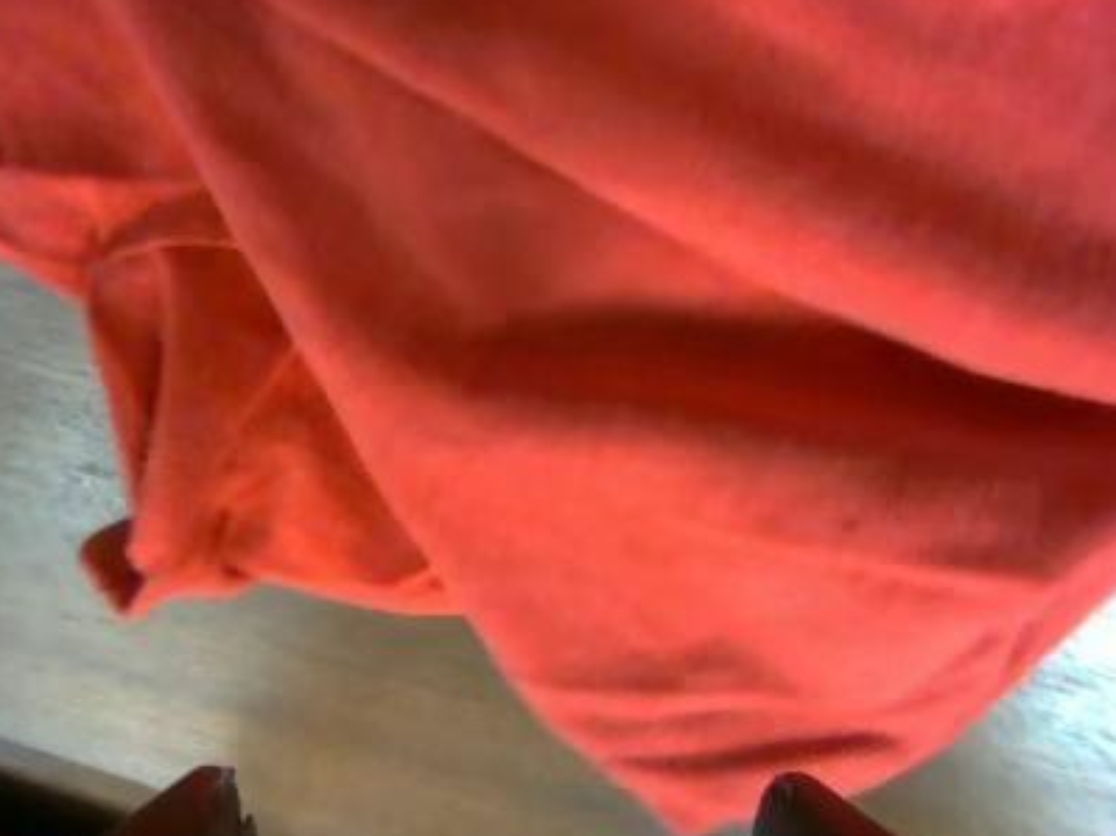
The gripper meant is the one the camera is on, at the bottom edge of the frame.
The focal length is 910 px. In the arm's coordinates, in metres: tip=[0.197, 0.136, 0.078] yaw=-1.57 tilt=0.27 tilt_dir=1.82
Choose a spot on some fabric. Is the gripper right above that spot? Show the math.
Fabric: at (709, 328)
Going straight down, the gripper lands at: (609, 495)
Gap right in the picture ≈ 0.013 m
Gap up in the picture ≈ 0.028 m
Picture right, in the arm's axes = (cos(yaw), sin(yaw)) = (cos(-1.57), sin(-1.57)) = (0.001, -1.000)
Picture up, in the arm's axes = (-sin(yaw), cos(yaw)) = (1.000, 0.001)
Move = gap right × picture right + gap up × picture up = 0.013 × (0.001, -1.000) + 0.028 × (1.000, 0.001) = (0.028, -0.013) m
Goal = tip + move = (0.197, 0.136) + (0.028, -0.013) = (0.225, 0.123) m
Distance to move = √(0.028² + (-0.013)²) = 0.031 m
Lined up (within 0.02 m)? 0.031 ≥ 0.02, so no
